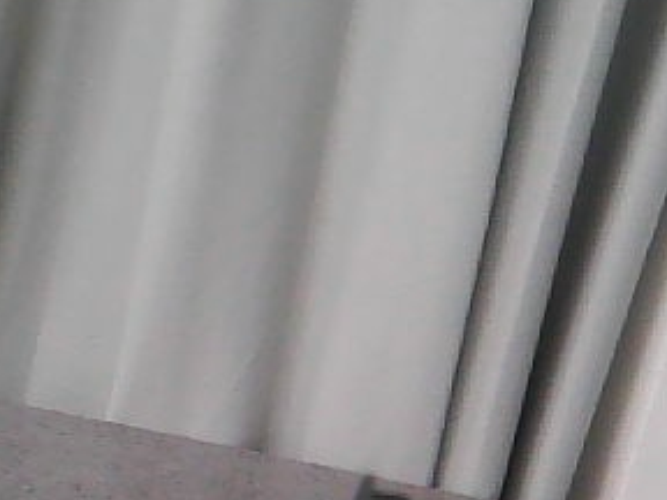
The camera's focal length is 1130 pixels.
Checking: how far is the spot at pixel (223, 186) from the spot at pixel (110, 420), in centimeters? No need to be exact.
18 cm.
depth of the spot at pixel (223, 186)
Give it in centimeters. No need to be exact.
76 cm.
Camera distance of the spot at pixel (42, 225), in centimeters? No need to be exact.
80 cm.
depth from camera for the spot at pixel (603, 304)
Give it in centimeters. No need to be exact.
78 cm.
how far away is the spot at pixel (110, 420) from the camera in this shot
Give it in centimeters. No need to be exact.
79 cm.
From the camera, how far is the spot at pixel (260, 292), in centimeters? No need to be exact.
78 cm.
